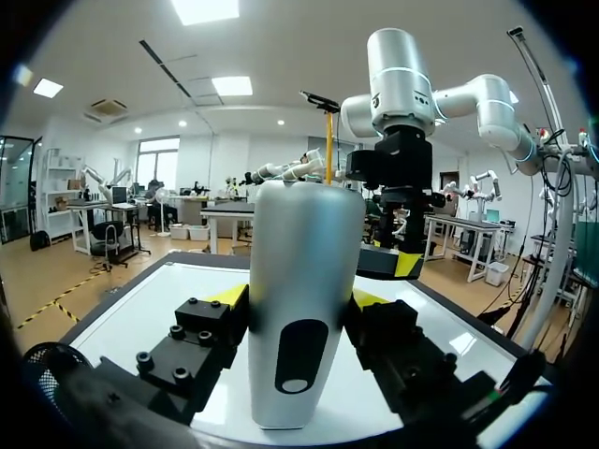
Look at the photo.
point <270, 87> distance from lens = 2.65 m
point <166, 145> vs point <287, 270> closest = point <287, 270>
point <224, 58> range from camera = 1.73 m
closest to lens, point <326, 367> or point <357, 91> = point <326, 367>
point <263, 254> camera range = 0.08 m
